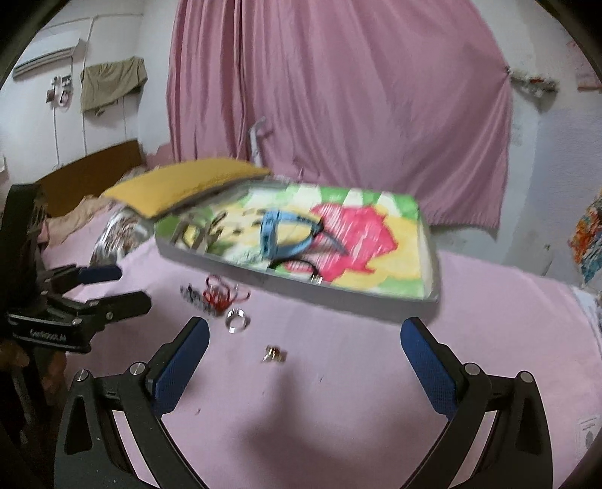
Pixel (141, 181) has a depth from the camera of 0.610 m.
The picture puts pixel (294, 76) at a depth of 1.078 m.
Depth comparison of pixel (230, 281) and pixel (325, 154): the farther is pixel (325, 154).
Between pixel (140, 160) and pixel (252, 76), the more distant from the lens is pixel (140, 160).
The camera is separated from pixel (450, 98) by 0.795 m.
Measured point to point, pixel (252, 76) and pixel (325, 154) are 0.742 m apart.
